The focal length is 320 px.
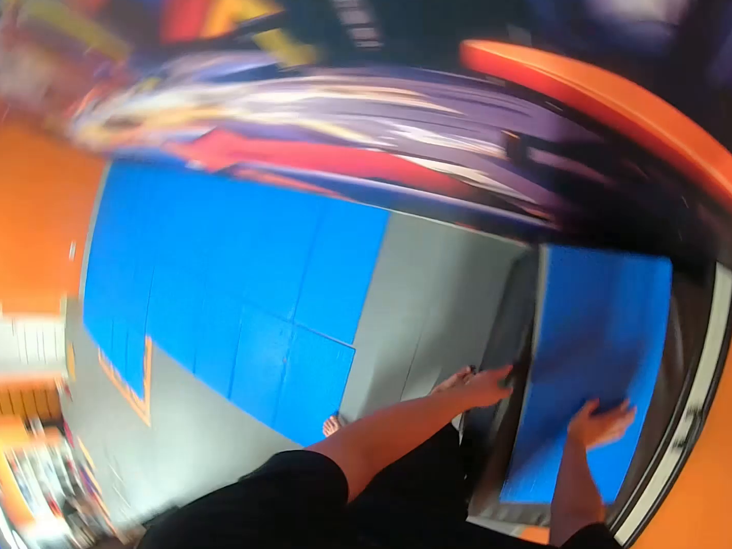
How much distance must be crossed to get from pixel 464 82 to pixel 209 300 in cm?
182.0

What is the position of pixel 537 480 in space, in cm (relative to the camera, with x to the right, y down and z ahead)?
(38.6, 49.2, 54.6)

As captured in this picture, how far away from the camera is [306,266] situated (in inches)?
58.78

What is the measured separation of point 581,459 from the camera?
1.469 feet

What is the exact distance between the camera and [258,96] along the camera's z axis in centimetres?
54.1

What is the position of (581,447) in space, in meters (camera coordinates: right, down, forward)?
(0.437, 0.370, 0.471)

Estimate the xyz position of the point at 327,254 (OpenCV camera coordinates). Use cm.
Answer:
(-18.0, -9.3, 145.7)

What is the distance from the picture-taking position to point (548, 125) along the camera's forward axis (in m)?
0.351

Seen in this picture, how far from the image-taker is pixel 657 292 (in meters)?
0.480

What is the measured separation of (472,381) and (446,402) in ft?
0.268

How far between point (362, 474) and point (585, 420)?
19.91 inches

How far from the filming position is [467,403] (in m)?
0.482

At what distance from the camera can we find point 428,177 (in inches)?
37.41

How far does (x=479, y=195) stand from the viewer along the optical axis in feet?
2.633

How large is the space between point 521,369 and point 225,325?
1582mm

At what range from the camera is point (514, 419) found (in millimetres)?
611
